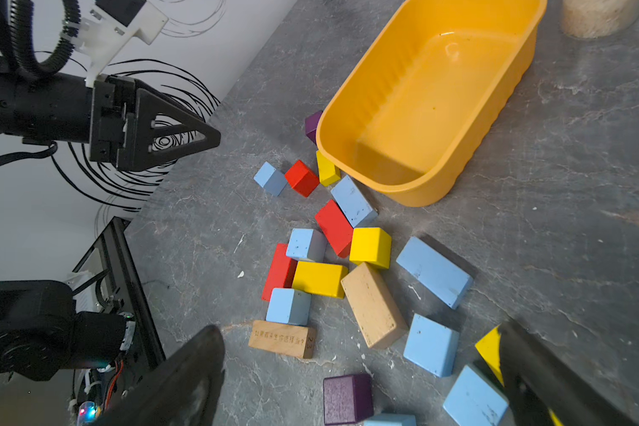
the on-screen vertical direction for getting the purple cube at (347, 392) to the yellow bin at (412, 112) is up
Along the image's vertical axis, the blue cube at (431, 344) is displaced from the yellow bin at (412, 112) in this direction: down.
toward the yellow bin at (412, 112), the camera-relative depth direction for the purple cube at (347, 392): farther
